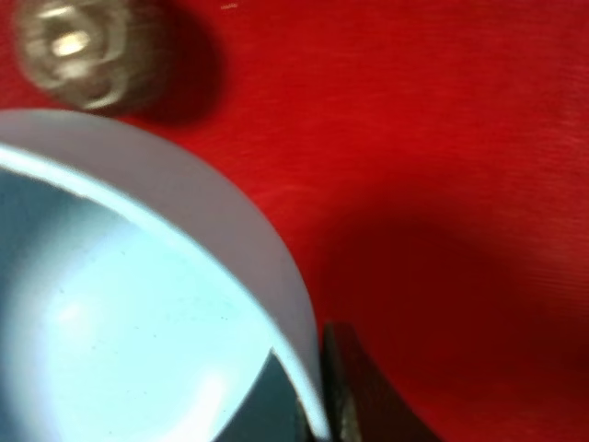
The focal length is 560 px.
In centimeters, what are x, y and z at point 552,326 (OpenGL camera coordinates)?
(12.6, -5.1, -27.8)

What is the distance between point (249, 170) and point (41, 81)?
9.6 cm

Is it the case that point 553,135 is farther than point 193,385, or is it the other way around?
point 553,135

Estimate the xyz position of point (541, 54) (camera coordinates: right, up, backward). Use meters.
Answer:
(0.105, 0.071, -0.243)

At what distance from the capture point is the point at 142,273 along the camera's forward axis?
13.7 cm

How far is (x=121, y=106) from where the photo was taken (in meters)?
0.222

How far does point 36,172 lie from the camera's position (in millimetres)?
76

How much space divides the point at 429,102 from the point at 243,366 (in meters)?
0.160

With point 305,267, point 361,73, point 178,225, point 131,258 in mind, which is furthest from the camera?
point 305,267

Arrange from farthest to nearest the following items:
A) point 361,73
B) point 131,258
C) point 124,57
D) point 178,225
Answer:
point 361,73 > point 124,57 > point 131,258 > point 178,225

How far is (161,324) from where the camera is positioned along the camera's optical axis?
141 millimetres

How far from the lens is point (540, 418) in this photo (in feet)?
0.960

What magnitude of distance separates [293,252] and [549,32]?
150 mm

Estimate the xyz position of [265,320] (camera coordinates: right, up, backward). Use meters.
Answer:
(-0.005, -0.015, -0.083)

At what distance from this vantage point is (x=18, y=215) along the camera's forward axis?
13.1 centimetres

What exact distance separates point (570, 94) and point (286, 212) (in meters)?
0.136

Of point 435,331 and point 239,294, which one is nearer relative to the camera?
point 239,294

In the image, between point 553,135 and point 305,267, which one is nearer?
point 553,135

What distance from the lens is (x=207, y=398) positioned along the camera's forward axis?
0.144 metres

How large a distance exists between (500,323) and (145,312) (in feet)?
0.651

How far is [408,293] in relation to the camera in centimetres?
27.9

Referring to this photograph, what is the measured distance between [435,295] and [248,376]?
0.160 metres

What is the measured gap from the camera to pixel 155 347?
5.60 inches
